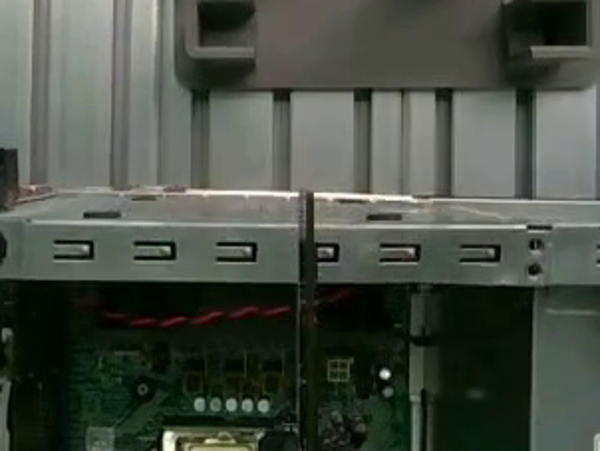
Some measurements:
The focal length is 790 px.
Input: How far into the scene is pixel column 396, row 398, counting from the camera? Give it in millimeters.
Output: 379
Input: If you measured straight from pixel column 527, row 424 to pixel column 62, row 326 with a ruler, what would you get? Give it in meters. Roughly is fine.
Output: 0.21
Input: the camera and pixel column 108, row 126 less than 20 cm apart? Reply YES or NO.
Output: NO
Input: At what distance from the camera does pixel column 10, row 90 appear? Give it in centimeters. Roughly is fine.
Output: 37
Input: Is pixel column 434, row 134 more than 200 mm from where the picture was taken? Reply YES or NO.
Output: YES
